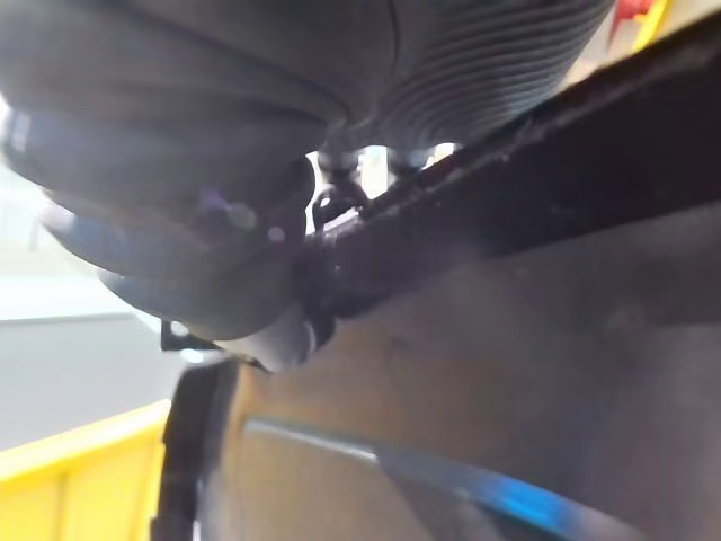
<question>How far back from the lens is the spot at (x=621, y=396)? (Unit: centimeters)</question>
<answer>5</answer>
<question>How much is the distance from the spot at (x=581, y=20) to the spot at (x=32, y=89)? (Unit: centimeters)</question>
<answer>10</answer>
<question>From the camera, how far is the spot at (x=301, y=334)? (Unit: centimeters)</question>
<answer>8</answer>
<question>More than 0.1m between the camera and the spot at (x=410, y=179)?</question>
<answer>no</answer>
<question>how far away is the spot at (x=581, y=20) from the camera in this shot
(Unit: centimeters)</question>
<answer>8</answer>
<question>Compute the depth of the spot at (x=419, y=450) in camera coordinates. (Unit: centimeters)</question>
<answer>6</answer>
